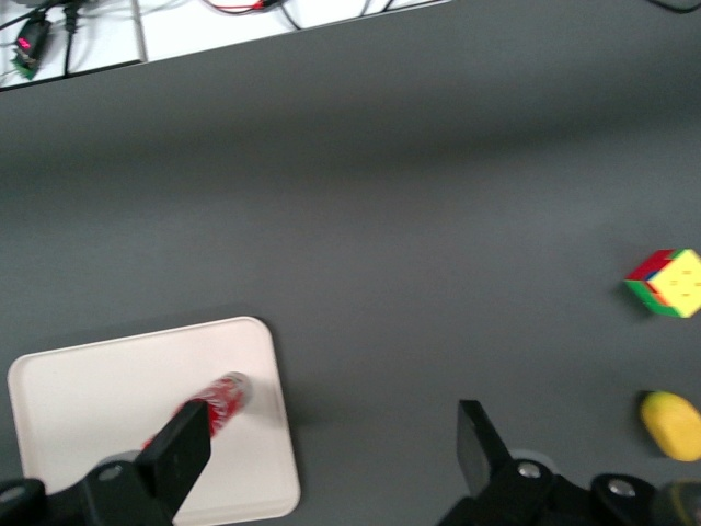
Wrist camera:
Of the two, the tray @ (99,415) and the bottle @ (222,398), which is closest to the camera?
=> The bottle.
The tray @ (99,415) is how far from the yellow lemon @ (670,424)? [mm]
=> 716 mm.
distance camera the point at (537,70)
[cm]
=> 52.9 cm.
